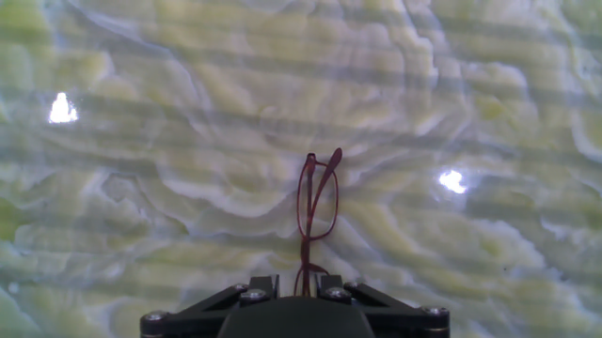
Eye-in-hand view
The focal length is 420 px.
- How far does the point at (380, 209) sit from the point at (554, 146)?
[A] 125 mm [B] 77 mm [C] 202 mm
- [A] 125 mm
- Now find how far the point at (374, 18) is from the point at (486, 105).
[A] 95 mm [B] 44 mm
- [A] 95 mm
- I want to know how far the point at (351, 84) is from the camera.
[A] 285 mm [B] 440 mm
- [A] 285 mm
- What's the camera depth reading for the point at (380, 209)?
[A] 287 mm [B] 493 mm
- [A] 287 mm
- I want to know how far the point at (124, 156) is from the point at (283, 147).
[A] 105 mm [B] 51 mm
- [A] 105 mm
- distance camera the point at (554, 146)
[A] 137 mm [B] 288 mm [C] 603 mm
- [B] 288 mm
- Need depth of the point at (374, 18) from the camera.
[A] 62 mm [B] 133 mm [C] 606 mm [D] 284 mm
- [D] 284 mm
